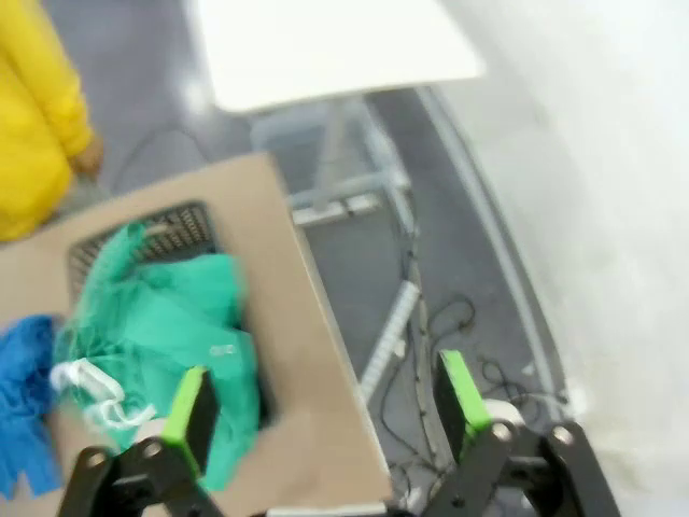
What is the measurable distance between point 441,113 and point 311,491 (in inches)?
69.16

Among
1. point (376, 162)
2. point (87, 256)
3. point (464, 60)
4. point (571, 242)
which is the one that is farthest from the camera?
point (376, 162)

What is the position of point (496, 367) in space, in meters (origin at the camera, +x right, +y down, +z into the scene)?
(0.628, 0.400, 1.503)

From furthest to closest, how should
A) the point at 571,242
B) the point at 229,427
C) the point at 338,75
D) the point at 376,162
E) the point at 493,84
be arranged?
1. the point at 376,162
2. the point at 493,84
3. the point at 571,242
4. the point at 338,75
5. the point at 229,427

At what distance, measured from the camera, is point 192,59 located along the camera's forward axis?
1763 mm

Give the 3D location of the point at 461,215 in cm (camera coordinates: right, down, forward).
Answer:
(51.7, -24.2, 167.4)

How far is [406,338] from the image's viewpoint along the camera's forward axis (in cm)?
149.9

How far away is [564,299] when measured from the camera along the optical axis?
136.9 cm

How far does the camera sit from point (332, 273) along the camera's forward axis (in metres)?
1.538

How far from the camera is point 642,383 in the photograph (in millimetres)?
1017

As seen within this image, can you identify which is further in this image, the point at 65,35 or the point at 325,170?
the point at 65,35

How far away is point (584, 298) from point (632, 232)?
1.194 feet

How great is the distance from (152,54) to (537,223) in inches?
83.27

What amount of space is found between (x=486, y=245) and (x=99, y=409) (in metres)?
1.596

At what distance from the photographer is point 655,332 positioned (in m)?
0.946

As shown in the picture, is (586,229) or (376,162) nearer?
(586,229)

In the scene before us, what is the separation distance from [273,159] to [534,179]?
1077mm

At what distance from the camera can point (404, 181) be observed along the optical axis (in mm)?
1636

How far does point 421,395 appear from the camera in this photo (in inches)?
56.79

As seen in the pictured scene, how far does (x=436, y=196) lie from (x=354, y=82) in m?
1.038

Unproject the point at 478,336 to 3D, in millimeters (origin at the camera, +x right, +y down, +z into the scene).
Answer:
(550, 270, 1532)

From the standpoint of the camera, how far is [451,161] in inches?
68.96

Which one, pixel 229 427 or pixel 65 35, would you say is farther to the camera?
pixel 65 35
